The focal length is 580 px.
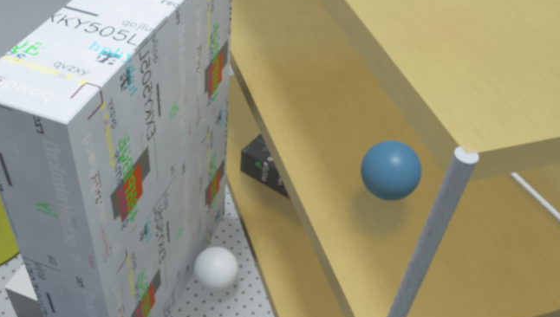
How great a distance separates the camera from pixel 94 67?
287mm

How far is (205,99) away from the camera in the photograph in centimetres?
43.3

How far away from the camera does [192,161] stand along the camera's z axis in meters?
0.447

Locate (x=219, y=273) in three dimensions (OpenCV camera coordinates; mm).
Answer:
(-52, 99, 507)

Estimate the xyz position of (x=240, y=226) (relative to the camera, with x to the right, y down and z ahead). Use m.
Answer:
(-0.040, 0.068, 0.589)

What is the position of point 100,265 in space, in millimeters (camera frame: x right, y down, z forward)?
(-104, 62, 339)

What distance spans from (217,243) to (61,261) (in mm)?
237

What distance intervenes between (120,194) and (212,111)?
0.141m

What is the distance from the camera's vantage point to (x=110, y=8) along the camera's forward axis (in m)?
0.326

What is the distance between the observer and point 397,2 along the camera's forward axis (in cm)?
27.7

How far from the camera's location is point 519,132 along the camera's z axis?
0.708 ft

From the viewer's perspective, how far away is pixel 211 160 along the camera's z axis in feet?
1.619

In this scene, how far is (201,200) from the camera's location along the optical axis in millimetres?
501

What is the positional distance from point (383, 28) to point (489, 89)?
0.180 feet

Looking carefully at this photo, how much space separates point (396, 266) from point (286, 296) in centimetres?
18.0

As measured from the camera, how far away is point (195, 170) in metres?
0.459

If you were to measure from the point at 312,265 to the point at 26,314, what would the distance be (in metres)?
0.249
